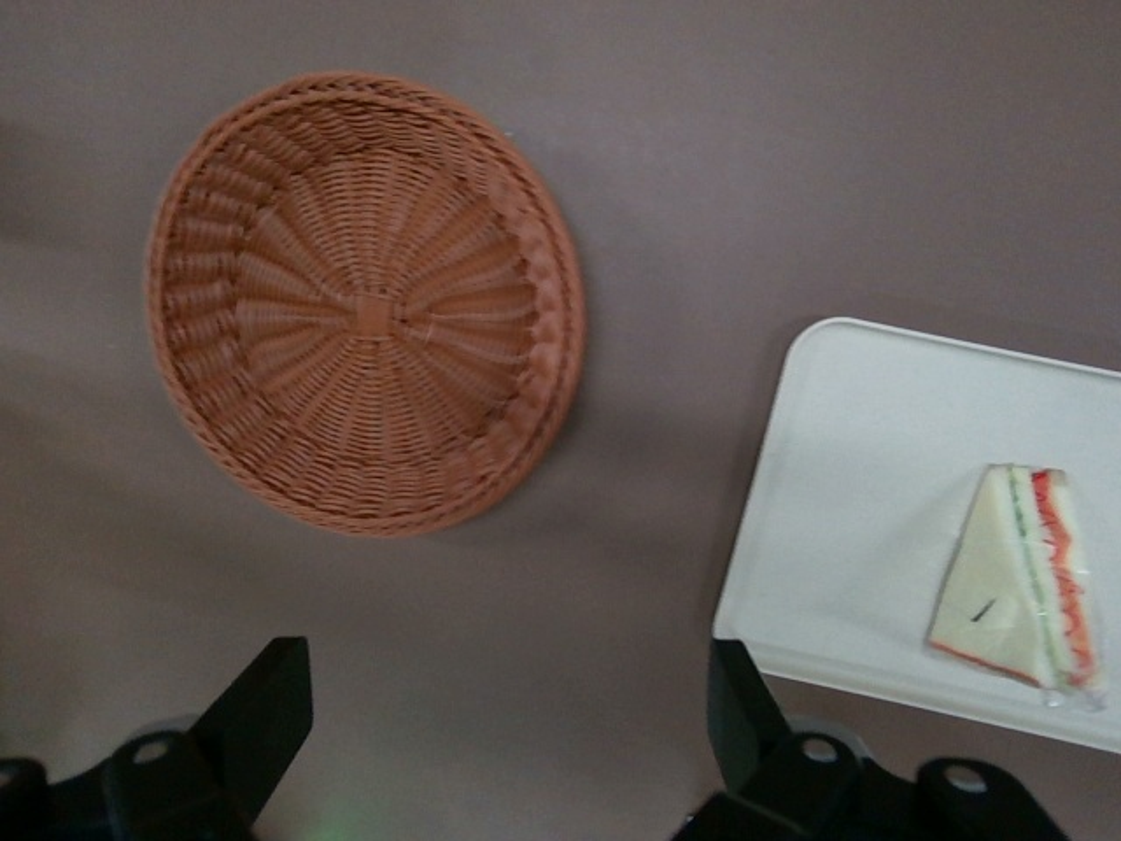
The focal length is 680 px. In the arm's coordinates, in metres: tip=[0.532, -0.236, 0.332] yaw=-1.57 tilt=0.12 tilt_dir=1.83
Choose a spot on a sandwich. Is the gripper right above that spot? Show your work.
Sandwich: at (1025, 570)
Spot straight below the gripper: (599, 412)
Offset right in the image ≈ 0.288 m
Offset up in the image ≈ -0.100 m
Image right, in the arm's axes = (cos(yaw), sin(yaw)) = (cos(-1.57), sin(-1.57)) = (0.001, -1.000)
Image up, in the arm's axes = (-sin(yaw), cos(yaw)) = (1.000, 0.001)
Move = offset right × image right + offset up × image up = 0.288 × (0.001, -1.000) + (-0.100) × (1.000, 0.001) = (-0.100, -0.288) m
New position = tip + move = (0.532, -0.236) + (-0.100, -0.288) = (0.432, -0.524) m
Length of the move = √((-0.100)² + (-0.288)²) = 0.305 m
Lined up (within 0.02 m)? 0.305 ≥ 0.02, so no
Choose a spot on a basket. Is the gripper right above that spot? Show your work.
Basket: at (365, 302)
Spot straight below the gripper: (599, 412)
Offset right in the image ≈ -0.161 m
Offset up in the image ≈ 0.079 m
Image right, in the arm's axes = (cos(yaw), sin(yaw)) = (cos(-1.57), sin(-1.57)) = (0.001, -1.000)
Image up, in the arm's axes = (-sin(yaw), cos(yaw)) = (1.000, 0.001)
Move = offset right × image right + offset up × image up = -0.161 × (0.001, -1.000) + 0.079 × (1.000, 0.001) = (0.079, 0.161) m
New position = tip + move = (0.532, -0.236) + (0.079, 0.161) = (0.611, -0.075) m
Length of the move = √(0.079² + 0.161²) = 0.179 m
Lined up (within 0.02 m)? 0.179 ≥ 0.02, so no
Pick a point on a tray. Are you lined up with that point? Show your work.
Tray: at (859, 508)
Spot straight below the gripper: (599, 412)
Offset right in the image ≈ 0.184 m
Offset up in the image ≈ -0.067 m
Image right, in the arm's axes = (cos(yaw), sin(yaw)) = (cos(-1.57), sin(-1.57)) = (0.001, -1.000)
Image up, in the arm's axes = (-sin(yaw), cos(yaw)) = (1.000, 0.001)
Move = offset right × image right + offset up × image up = 0.184 × (0.001, -1.000) + (-0.067) × (1.000, 0.001) = (-0.067, -0.184) m
New position = tip + move = (0.532, -0.236) + (-0.067, -0.184) = (0.465, -0.420) m
Length of the move = √((-0.067)² + (-0.184)²) = 0.196 m
Lined up (within 0.02 m)? 0.196 ≥ 0.02, so no
